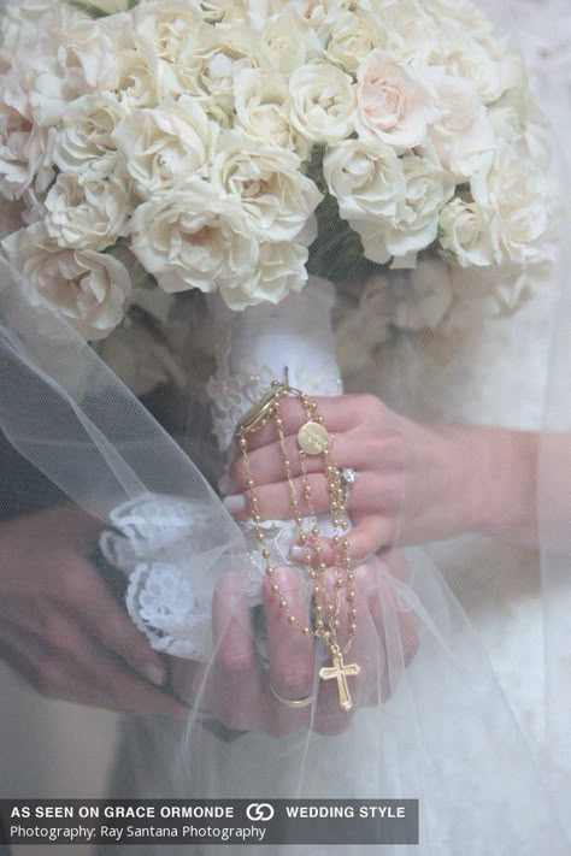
Query: What's the z-distance of the blush pink rose near [393, 102] from the camera? [meters] Digits only.
Result: 0.762
Query: will need to grip the white rose near [194, 238], how wide is it
[meters] Digits only.
Result: 0.064
Query: Quick question, how long is the gold cross pendant near [341, 678]? [meters] Digits only.
Result: 0.029
Query: What would you say the width of the blush pink rose near [393, 102] is? [meters] Digits only.
Result: 0.052
Query: Would a ruler show the gold rosary near [311, 537] as wider than 0.08 m? Return a boolean.
Result: False
Query: Check whether the width of the gold cross pendant near [341, 678] is under 0.046 m. Return a boolean.
Result: True
Query: Guess how far the gold rosary near [311, 537] is from the lens. [meters] Digits only.
Result: 0.781
